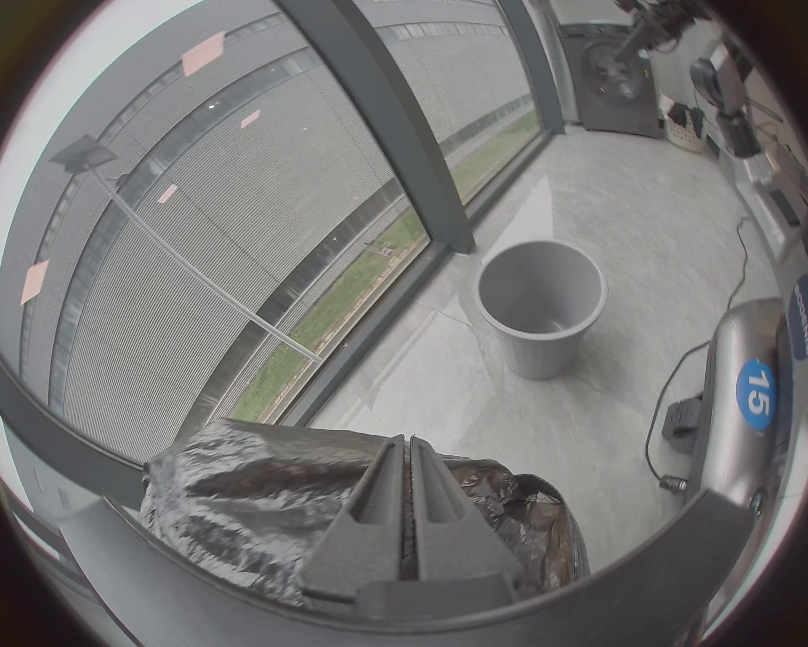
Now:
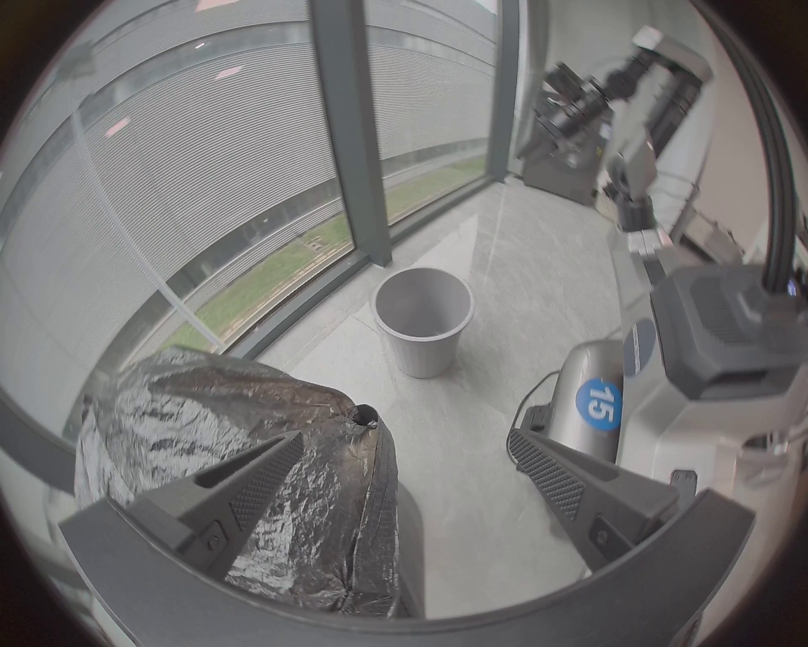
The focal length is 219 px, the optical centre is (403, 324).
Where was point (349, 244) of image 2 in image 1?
[420, 240]
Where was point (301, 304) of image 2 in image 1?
[386, 312]
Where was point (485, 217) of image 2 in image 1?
[561, 174]
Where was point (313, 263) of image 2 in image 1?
[390, 266]
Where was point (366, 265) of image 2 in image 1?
[448, 255]
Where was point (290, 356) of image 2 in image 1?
[384, 367]
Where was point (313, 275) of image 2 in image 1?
[393, 279]
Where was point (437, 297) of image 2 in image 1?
[548, 277]
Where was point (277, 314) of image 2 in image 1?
[364, 328]
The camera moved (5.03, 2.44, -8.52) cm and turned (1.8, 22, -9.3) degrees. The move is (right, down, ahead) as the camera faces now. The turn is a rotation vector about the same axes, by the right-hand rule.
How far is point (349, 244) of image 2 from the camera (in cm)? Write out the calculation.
Same point in image 1: (420, 240)
Lens distortion: small
Corrected for the turn = (420, 240) rotated by (-1.8, -22, 9.3) degrees = (348, 242)
Shift in y = 242 - 244 = -2 px, too small to triangulate
Estimated depth: about 91.4 cm
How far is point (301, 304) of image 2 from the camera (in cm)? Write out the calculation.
Same point in image 1: (386, 312)
Lens distortion: small
Corrected for the turn = (386, 312) rotated by (-1.8, -22, 9.3) degrees = (297, 308)
Shift in x = 297 - 301 = -4 px, too small to triangulate
Estimated depth: about 76.4 cm
